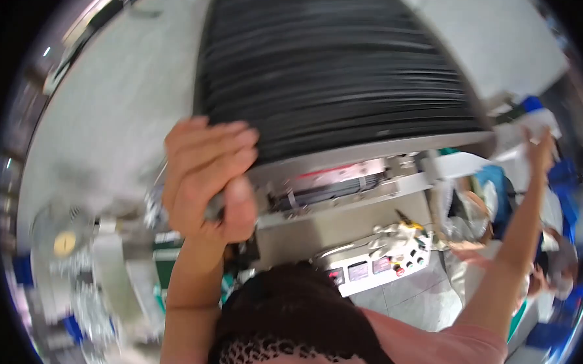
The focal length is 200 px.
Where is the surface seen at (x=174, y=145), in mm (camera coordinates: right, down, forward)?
(-75, -25, 112)

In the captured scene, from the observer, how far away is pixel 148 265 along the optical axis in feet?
2.46

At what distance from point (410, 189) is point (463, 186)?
43.1cm

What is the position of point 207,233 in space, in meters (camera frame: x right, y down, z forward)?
(-0.061, 0.036, 0.134)

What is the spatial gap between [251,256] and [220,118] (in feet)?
1.81

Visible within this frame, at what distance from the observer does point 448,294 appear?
2.924 feet

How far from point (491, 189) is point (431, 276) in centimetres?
70.8

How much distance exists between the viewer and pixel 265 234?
0.66m

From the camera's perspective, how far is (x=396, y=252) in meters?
0.54

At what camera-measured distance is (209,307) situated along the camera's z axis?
0.714 feet

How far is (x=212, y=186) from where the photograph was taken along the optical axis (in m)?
0.11

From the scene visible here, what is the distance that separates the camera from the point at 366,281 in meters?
0.60

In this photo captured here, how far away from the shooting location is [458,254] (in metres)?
0.84

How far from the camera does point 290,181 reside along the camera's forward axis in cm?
43.5

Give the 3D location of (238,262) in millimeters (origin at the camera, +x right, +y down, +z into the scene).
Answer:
(-171, 250, 582)
